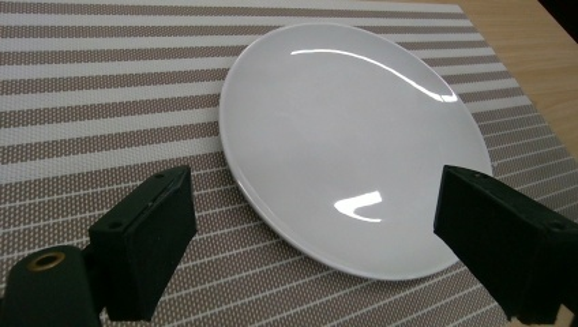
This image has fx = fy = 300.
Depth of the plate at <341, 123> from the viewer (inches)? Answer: 8.8 inches
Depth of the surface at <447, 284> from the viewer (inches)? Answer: 7.4 inches
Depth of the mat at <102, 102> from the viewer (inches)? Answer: 7.1 inches
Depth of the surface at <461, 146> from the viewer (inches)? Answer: 9.0 inches
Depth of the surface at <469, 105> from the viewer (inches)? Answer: 10.9 inches
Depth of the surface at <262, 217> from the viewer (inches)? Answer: 6.2 inches
